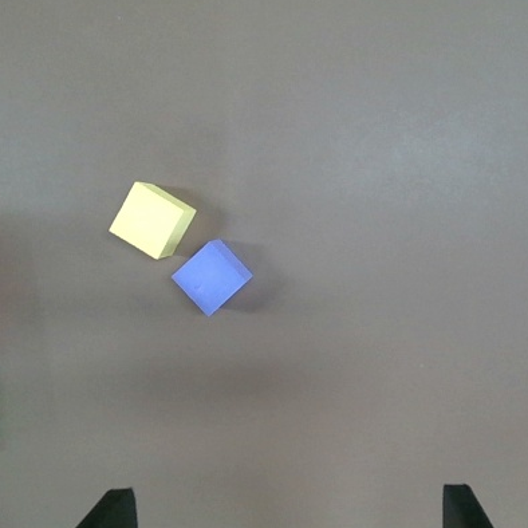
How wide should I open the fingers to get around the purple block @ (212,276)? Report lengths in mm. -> My estimate is 65 millimeters.
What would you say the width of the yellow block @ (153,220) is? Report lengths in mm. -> It's about 69 millimeters across.
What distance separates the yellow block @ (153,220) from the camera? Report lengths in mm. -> About 558 millimeters from the camera.
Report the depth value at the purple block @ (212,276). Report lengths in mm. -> Its depth is about 570 millimeters.
